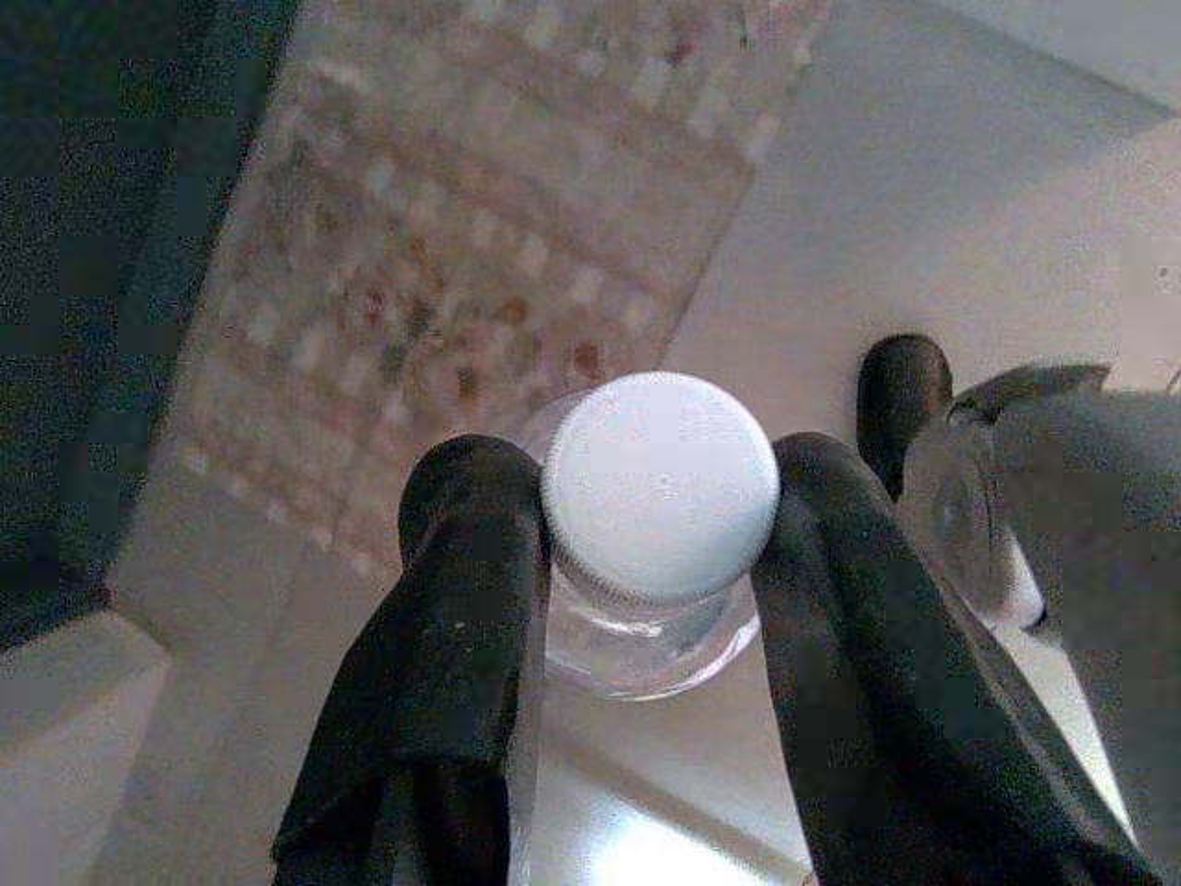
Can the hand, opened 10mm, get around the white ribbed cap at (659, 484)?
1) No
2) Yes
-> 1) No
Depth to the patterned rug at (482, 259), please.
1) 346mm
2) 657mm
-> 2) 657mm
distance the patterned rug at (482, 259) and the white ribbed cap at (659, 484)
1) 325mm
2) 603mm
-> 2) 603mm
